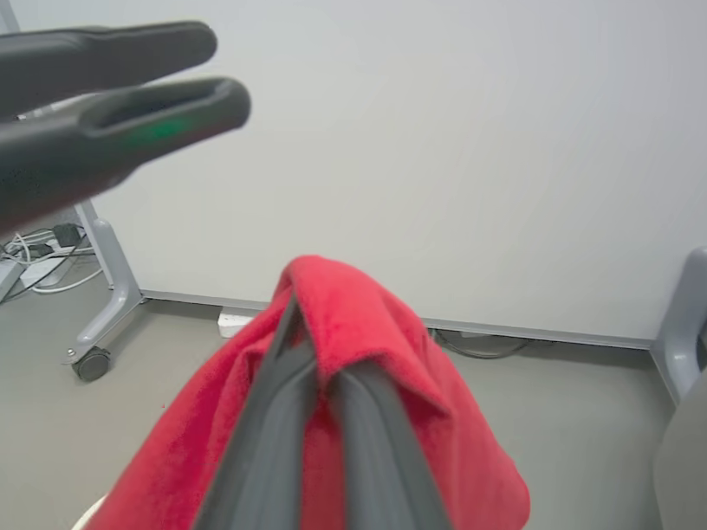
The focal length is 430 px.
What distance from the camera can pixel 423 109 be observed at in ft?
1.739

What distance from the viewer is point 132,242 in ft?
2.551

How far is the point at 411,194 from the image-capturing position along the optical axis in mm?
595

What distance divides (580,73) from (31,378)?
1.006 metres

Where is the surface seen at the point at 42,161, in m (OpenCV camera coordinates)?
(-0.050, -0.017, 0.064)

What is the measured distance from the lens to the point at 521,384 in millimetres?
685

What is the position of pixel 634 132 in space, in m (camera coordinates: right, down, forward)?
(0.317, -0.150, 0.493)

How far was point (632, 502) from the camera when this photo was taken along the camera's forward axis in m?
0.518

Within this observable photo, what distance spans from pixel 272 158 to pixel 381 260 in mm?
225

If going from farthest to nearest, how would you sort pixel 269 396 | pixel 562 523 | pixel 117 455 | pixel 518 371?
pixel 518 371 > pixel 117 455 > pixel 562 523 > pixel 269 396

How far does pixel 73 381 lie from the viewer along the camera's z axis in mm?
749

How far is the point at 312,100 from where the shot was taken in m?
0.555

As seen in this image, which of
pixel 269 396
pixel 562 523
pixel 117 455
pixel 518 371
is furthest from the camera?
pixel 518 371

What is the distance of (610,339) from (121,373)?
0.830m

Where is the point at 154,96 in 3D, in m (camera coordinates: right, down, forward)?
(-0.035, -0.030, 0.073)

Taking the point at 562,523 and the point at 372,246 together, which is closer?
the point at 562,523

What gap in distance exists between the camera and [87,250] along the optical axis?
3.786 ft

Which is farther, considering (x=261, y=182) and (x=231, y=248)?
(x=231, y=248)

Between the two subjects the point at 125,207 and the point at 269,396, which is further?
the point at 125,207

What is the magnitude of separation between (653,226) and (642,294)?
0.351ft

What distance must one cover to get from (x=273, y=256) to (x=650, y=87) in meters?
0.546

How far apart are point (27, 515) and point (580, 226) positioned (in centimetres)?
84.6

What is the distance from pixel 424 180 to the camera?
580mm
